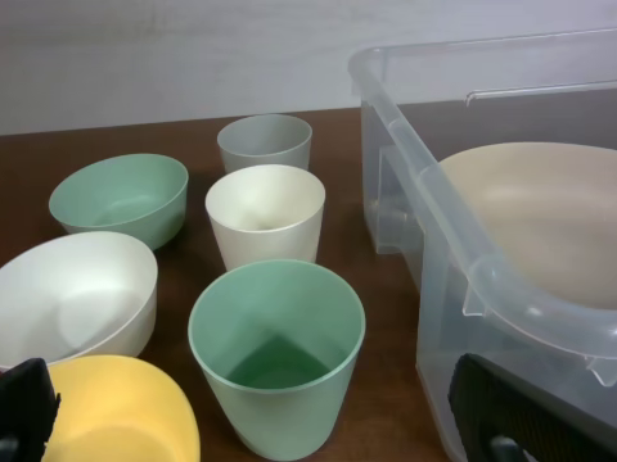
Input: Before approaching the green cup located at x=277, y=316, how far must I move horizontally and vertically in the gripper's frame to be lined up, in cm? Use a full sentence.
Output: Move the gripper 1.1 cm to the right and 7.2 cm down.
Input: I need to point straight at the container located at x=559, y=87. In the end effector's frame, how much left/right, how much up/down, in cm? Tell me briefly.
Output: You'd move 23.3 cm to the right and 3.2 cm up.
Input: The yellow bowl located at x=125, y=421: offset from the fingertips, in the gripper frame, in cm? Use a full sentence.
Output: The gripper should go 7.4 cm to the left, 12.6 cm down and 9.1 cm forward.
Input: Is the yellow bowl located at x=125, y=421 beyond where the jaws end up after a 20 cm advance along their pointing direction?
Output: no
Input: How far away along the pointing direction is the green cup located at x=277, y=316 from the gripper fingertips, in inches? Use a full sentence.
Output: Along the tool axis, the green cup located at x=277, y=316 sits beyond the tool tip by 4.6 in.
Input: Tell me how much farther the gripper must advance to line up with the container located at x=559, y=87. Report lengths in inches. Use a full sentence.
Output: To be level with the container located at x=559, y=87, the gripper must still advance 10.4 in.
